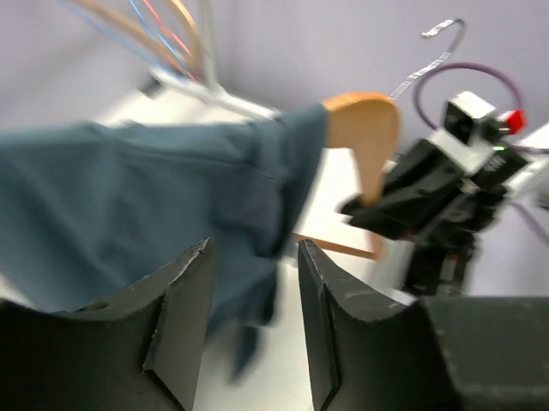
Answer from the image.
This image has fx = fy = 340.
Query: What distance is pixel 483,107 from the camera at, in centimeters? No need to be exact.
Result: ~32 cm
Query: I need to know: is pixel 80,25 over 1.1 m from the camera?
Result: No
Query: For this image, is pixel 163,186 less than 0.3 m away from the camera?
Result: Yes
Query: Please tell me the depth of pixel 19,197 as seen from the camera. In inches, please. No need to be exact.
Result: ~7 in
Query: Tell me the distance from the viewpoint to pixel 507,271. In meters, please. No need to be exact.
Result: ~0.63 m
